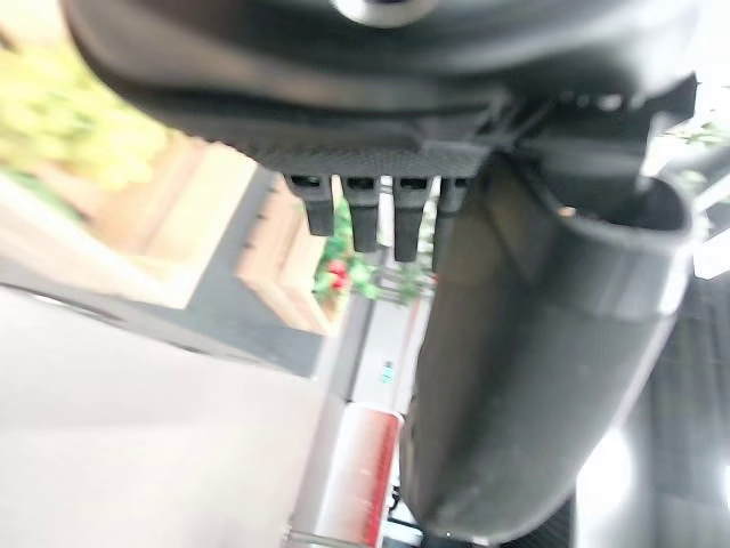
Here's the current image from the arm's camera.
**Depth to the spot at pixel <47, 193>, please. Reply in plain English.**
In camera coordinates, the spot at pixel <47, 193> has a depth of 11.7 inches.

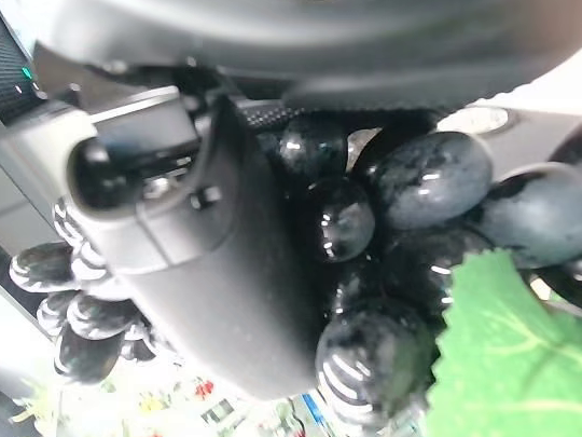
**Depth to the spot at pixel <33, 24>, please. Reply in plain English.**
In camera coordinates, the spot at pixel <33, 24> has a depth of 1.8 inches.

